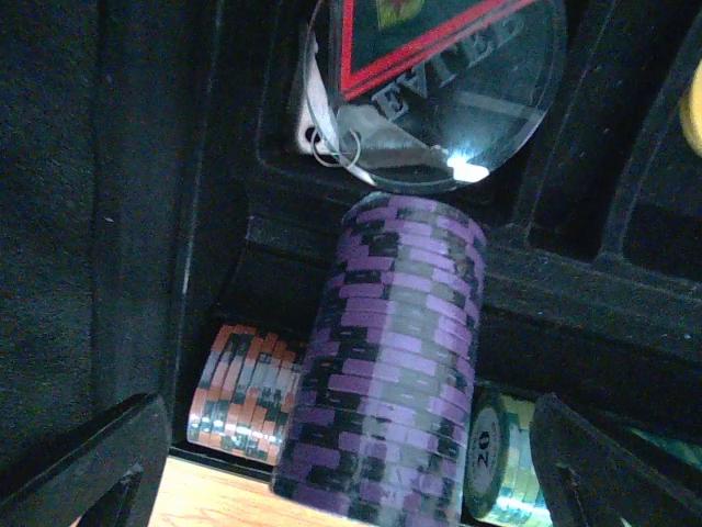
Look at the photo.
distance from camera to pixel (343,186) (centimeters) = 11
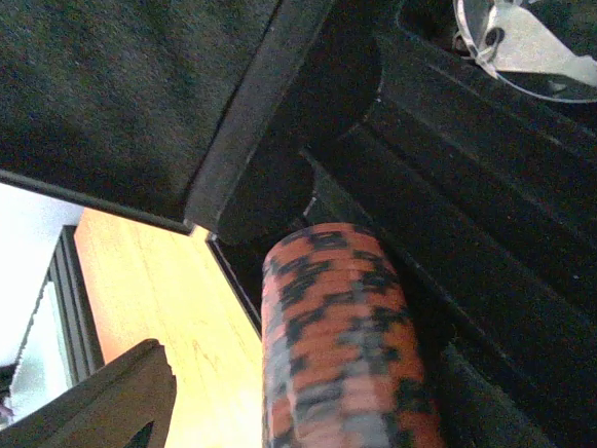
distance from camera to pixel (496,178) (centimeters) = 11
